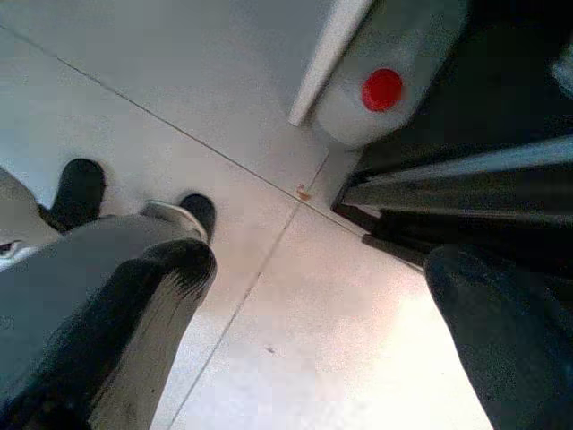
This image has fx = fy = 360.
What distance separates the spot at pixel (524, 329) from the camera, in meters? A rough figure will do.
0.07 meters.
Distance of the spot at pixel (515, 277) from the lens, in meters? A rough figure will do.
0.07 meters.
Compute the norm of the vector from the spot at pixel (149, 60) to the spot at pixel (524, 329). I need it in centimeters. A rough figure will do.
65 centimeters.
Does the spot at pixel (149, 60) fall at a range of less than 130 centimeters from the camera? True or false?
True.
